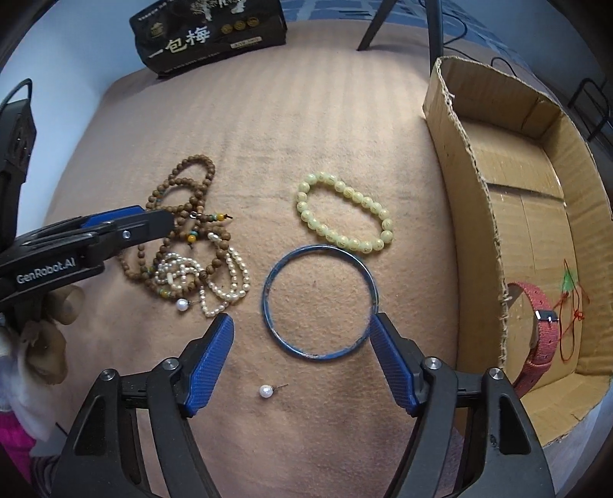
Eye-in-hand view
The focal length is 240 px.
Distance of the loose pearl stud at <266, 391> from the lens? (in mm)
125 millimeters.
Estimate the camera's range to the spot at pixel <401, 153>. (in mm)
160 millimeters.
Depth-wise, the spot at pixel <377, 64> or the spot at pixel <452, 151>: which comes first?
The spot at pixel <452, 151>.
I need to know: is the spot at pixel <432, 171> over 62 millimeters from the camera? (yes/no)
Yes.
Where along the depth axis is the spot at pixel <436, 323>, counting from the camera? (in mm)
124 millimeters.
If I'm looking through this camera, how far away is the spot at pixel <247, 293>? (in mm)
149 millimeters.
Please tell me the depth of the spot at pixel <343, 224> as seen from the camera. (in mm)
152 millimeters.
